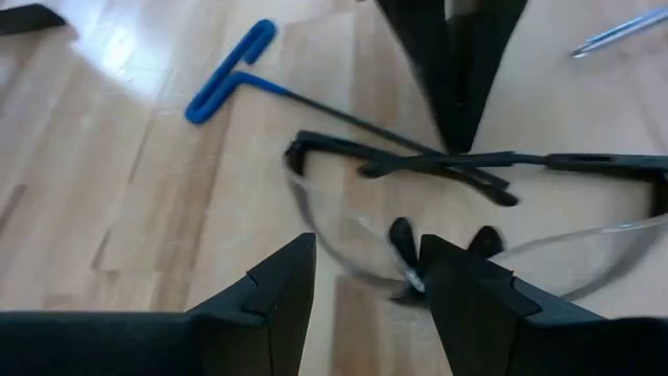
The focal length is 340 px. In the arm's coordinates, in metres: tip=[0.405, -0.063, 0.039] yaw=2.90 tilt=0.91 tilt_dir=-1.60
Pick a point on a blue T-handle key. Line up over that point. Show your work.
Blue T-handle key: at (227, 72)
Going straight down, the gripper lands at: (381, 275)
Error right in the image ≈ -0.081 m
Error up in the image ≈ 0.124 m
Image right, in the arm's axes = (cos(yaw), sin(yaw)) = (cos(2.90), sin(2.90)) = (-0.971, 0.239)
Image up, in the arm's axes = (-sin(yaw), cos(yaw)) = (-0.239, -0.971)
Move = error right × image right + error up × image up = -0.081 × (-0.971, 0.239) + 0.124 × (-0.239, -0.971) = (0.049, -0.140) m
New position = tip + move = (0.405, -0.063) + (0.049, -0.140) = (0.454, -0.203) m
Length of the move = √(0.049² + (-0.140)²) = 0.148 m
Lined up before moving (within 0.02 m)? 0.148 ≥ 0.02, so no
